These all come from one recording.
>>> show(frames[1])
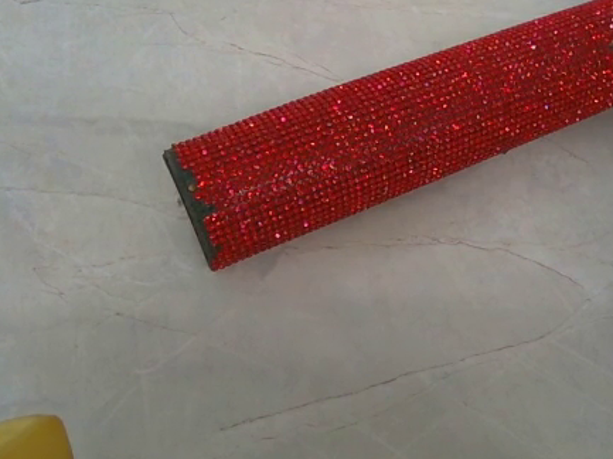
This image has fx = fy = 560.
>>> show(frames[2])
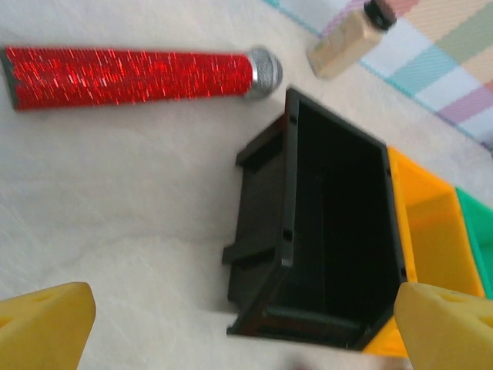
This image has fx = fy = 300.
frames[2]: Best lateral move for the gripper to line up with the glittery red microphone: left.
